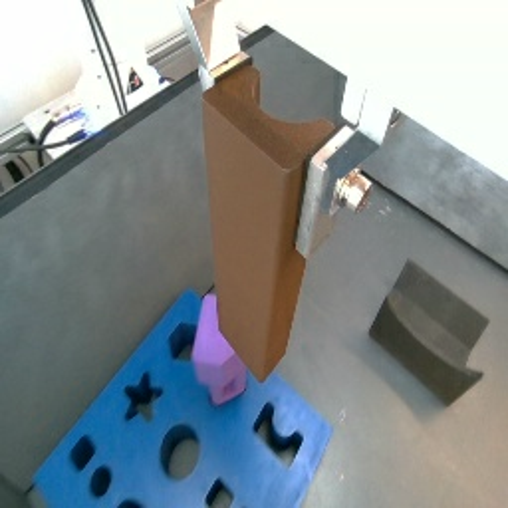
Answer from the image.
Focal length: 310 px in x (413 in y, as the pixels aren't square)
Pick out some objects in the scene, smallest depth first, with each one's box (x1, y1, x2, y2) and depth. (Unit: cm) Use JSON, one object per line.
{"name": "purple block", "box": [192, 294, 246, 405], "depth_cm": 27.5}
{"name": "blue shape sorting board", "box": [34, 292, 331, 508], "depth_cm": 33.6}
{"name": "dark gray curved block", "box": [369, 260, 488, 405], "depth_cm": 45.4}

